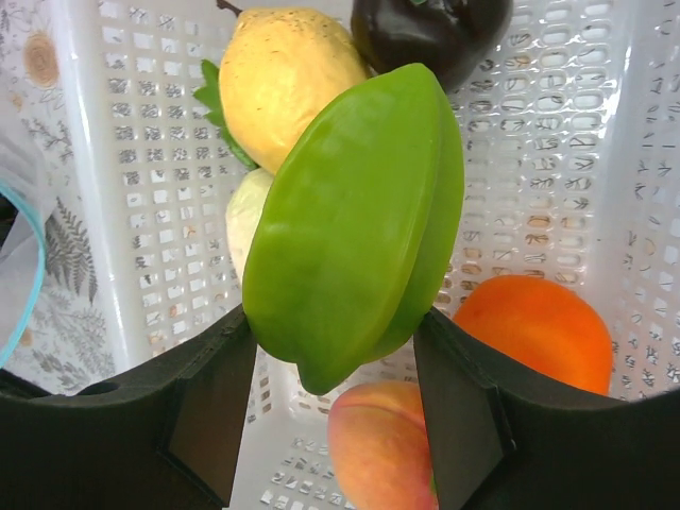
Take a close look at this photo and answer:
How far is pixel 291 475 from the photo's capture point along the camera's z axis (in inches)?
10.65

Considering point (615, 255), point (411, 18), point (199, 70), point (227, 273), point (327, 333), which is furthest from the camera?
point (227, 273)

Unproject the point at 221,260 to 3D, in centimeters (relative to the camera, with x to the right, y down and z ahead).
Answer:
(-7.1, 0.1, 24.8)

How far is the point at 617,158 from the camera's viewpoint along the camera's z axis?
193 millimetres

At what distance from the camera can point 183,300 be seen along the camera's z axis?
0.756 feet

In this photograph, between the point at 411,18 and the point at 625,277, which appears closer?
the point at 411,18

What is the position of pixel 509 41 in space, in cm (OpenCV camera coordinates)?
(8.1, -10.4, 19.8)

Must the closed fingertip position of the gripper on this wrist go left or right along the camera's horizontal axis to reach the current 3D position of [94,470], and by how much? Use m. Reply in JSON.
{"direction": "left", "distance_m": 0.032}

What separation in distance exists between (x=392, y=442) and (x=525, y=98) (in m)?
0.180

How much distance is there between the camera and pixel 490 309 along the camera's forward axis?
182 mm

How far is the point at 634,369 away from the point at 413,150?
0.157 m

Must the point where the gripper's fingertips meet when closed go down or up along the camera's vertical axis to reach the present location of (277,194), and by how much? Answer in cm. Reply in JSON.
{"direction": "up", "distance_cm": 3.5}

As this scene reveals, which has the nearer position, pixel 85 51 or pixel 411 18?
pixel 411 18

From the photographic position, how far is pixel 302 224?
0.102 metres

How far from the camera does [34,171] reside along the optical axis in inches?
14.45

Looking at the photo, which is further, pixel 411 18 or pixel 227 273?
pixel 227 273

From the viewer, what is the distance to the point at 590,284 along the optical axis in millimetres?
209

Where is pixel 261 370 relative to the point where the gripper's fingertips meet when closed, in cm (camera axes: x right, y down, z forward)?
(-5.3, 5.7, 14.0)

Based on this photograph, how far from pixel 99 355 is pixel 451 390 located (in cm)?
40.0

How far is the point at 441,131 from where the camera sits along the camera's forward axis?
0.318ft

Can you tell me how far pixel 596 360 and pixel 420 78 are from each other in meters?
0.139

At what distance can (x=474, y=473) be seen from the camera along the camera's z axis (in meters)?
0.081

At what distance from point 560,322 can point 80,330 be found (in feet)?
1.358

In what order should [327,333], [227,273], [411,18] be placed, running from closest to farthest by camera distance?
[327,333] → [411,18] → [227,273]

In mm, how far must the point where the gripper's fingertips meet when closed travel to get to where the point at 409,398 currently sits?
97

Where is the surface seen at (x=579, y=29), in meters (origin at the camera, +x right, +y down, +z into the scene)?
(0.109, -0.105, 0.187)

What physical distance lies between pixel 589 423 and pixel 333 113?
80 millimetres
